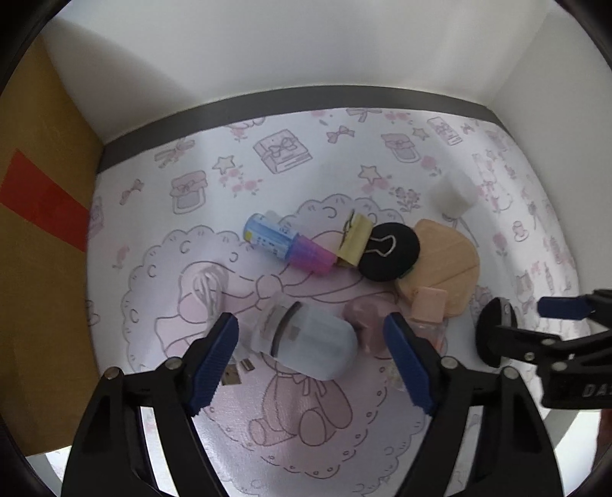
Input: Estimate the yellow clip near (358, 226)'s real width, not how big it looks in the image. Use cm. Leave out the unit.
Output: 1.5
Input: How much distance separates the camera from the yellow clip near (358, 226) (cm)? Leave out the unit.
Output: 14.1
